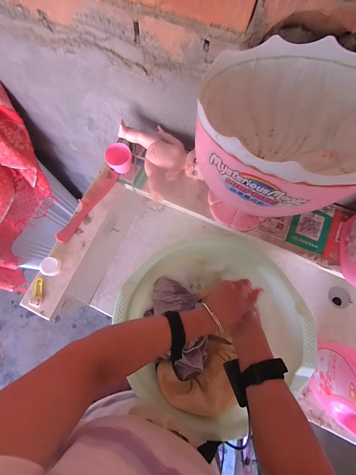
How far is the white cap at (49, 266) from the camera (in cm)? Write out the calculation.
Endpoints: (39, 266), (61, 266)
Actual size ≈ 4.8 cm
Size in pixels = 61 - 39 = 22 px
Focal length ≈ 210 px
Depth = focal length * actual size / size in pixels = 210 * 4.8 / 22 = 45.8 cm
